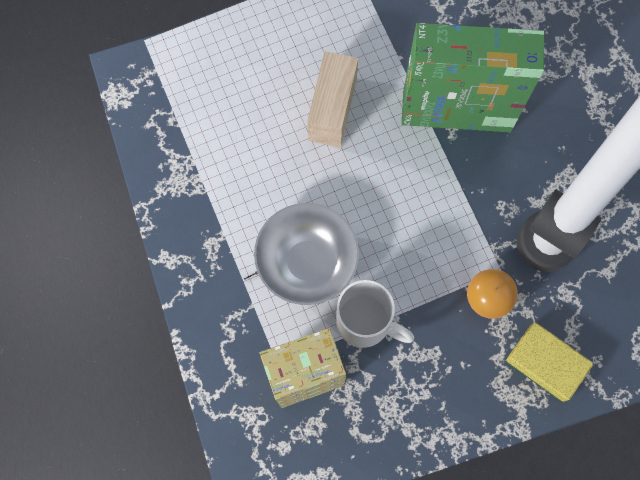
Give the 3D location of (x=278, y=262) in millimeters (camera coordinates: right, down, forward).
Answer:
(-59, 32, 1331)

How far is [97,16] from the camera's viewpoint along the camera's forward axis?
7.053 feet

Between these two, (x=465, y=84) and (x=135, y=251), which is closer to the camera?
(x=465, y=84)

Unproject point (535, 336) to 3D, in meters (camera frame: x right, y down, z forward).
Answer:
(0.293, 0.131, 1.273)

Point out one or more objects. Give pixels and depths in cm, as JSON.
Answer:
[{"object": "block", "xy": [332, 99], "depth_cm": 131.4}, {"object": "sponge", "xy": [549, 362], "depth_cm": 126.5}]

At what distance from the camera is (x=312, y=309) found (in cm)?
132.2

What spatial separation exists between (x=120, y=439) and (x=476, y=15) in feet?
3.633

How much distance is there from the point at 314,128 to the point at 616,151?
45.2 cm

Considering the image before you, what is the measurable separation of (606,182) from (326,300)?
0.405 m

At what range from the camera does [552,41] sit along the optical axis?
1418mm

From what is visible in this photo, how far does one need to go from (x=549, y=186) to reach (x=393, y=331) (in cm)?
31.9

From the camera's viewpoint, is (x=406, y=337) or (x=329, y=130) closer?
(x=406, y=337)

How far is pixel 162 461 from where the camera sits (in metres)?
1.909

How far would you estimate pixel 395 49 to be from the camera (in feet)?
4.649

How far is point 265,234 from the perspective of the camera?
4.299ft

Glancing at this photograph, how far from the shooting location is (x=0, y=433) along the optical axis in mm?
1926

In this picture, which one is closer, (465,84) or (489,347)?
(465,84)

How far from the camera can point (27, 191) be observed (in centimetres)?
205.0
